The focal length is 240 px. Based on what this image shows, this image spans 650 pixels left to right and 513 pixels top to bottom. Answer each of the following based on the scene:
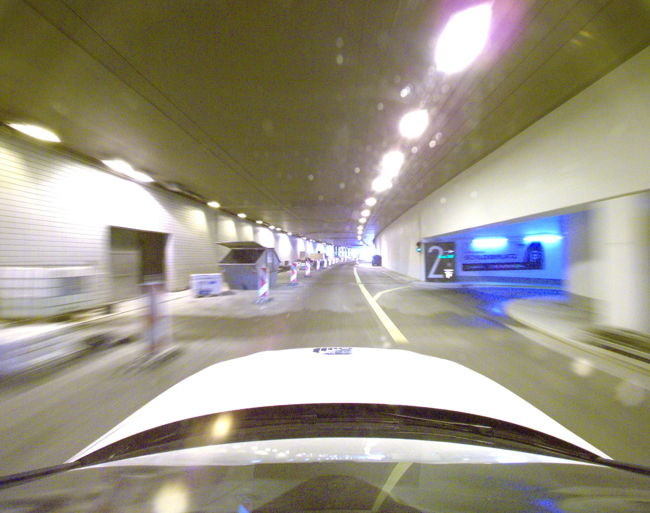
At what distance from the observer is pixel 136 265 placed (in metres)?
8.99

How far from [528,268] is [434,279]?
477 cm

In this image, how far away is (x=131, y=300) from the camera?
845cm

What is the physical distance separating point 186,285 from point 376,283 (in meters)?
9.43

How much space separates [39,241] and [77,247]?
86cm

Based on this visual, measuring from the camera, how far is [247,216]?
17932 mm

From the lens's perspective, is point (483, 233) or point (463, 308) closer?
point (463, 308)

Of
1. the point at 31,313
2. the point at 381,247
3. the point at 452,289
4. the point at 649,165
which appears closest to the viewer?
the point at 649,165

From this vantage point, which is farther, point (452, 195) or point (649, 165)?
point (452, 195)

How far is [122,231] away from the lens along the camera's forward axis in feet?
27.6

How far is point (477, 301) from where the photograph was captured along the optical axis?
8039 mm

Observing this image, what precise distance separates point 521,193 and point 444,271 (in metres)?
7.29

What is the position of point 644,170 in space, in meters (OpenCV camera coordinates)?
(4.53, -1.21, 3.51)

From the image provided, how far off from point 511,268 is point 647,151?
34.9 feet

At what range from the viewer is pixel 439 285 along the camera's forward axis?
11.9 meters

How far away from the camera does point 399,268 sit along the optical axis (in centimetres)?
1921

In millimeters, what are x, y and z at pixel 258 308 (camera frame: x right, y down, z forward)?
(-2166, 1624, 7426)

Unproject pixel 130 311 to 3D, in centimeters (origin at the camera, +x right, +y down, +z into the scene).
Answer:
(-564, 158, 690)

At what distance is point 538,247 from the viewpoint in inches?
493

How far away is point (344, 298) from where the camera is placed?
865cm

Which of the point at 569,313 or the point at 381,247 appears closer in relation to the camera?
the point at 569,313

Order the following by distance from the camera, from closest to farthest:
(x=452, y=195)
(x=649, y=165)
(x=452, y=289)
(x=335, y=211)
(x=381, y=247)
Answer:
(x=649, y=165) < (x=452, y=195) < (x=452, y=289) < (x=335, y=211) < (x=381, y=247)

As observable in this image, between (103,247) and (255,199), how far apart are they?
6.40m
